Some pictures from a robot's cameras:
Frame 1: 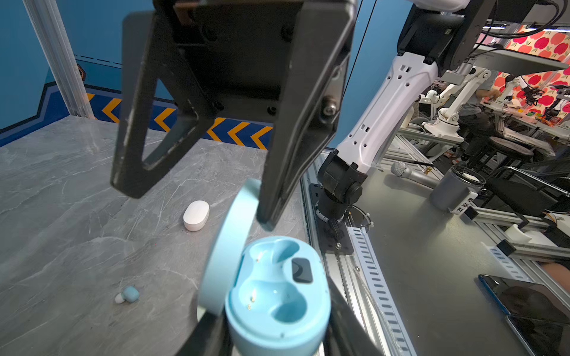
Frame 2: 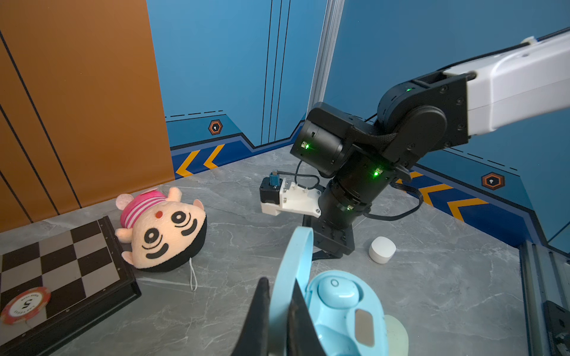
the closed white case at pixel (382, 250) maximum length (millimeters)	58
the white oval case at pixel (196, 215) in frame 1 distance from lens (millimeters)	381
